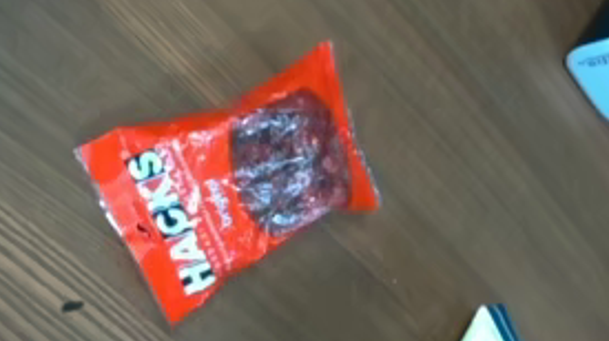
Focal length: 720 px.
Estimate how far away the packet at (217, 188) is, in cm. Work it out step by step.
Real span ~ 15.3 cm
Edge pixels: (123, 236), (349, 123)
Apparent span = sqrt((349 - 123)**2 + (236 - 123)**2) = 253 px
Depth = focal length * real span / apparent span = 720 * 15.3 / 253 = 43.5 cm
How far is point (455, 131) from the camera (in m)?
0.524
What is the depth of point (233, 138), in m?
0.410
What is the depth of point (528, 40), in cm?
54.8
